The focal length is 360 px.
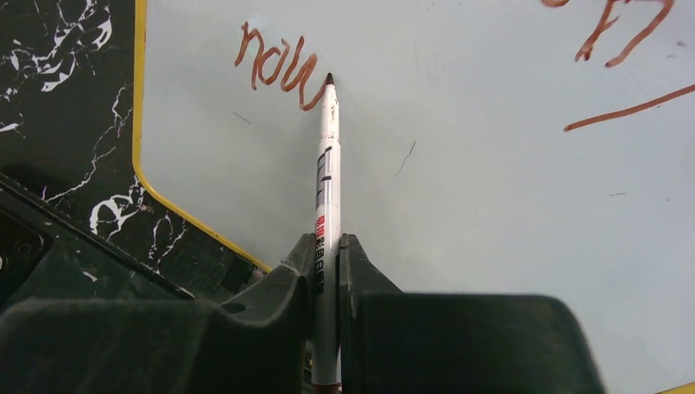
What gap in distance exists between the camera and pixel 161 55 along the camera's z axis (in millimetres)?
182

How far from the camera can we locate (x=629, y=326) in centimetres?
17.3

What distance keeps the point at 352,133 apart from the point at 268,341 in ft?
0.43

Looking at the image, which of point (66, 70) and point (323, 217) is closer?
point (323, 217)

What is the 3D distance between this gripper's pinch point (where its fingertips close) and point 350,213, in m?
0.05

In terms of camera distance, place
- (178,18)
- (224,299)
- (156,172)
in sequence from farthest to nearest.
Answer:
(224,299) → (156,172) → (178,18)

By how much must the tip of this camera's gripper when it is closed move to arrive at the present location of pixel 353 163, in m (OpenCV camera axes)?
(0.011, -0.036, 0.029)

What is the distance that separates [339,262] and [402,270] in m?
0.10

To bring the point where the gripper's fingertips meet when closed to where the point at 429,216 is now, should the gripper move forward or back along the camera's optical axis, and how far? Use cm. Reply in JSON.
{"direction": "forward", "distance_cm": 3.1}

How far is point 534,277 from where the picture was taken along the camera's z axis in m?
0.18

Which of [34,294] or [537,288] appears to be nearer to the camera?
[537,288]

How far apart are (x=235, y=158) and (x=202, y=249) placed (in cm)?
11.0

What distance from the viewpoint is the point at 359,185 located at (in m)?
0.18

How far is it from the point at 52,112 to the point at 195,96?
179mm

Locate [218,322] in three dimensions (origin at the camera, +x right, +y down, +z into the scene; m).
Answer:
(-0.012, 0.012, 0.033)

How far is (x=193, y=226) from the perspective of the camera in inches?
11.15

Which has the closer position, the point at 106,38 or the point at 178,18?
the point at 178,18

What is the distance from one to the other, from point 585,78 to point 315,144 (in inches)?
4.56

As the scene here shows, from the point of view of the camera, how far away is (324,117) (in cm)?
15.0

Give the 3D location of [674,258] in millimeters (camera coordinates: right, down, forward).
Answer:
(137, 24, 147)

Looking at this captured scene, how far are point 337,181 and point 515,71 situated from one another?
3.11 inches

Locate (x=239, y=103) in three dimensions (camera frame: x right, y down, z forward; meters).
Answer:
(-0.056, -0.050, 0.181)

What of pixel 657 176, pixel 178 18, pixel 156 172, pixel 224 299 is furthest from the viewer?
pixel 224 299

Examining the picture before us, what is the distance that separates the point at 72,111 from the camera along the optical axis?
0.925ft

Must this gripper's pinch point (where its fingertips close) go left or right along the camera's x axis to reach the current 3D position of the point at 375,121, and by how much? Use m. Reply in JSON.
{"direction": "right", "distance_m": 0.020}

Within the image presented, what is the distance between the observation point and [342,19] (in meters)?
0.14

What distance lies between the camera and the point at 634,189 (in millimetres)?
139
